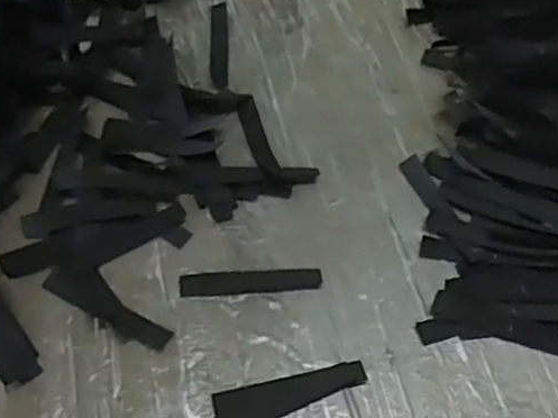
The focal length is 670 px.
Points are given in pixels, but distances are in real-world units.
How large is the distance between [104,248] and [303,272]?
13.4 centimetres

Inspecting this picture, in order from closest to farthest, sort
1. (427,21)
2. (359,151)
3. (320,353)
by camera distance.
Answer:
(320,353)
(359,151)
(427,21)

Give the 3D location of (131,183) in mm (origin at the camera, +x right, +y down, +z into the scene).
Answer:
(-104, -18, 476)

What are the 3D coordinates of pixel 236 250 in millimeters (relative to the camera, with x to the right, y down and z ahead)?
(-29, 28, 452)

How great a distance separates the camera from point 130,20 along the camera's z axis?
1.854ft

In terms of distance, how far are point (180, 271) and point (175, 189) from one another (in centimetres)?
6.4

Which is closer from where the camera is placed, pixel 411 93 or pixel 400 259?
pixel 400 259

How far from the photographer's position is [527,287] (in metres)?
0.432

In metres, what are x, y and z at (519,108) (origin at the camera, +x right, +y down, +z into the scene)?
(0.173, -0.072, 0.490)

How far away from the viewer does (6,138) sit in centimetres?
47.1

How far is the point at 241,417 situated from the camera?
392 millimetres

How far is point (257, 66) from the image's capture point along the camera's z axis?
1.771 ft

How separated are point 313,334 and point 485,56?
267mm

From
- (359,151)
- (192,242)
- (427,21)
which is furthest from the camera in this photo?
(427,21)

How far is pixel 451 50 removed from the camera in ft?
1.795

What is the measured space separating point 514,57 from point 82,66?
1.104ft

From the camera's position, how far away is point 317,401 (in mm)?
398

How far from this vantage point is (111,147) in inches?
19.31

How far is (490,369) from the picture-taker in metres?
0.411

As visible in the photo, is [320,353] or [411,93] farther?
[411,93]

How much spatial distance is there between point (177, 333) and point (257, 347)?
0.051 meters

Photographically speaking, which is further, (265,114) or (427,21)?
(427,21)

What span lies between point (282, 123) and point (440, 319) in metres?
0.190
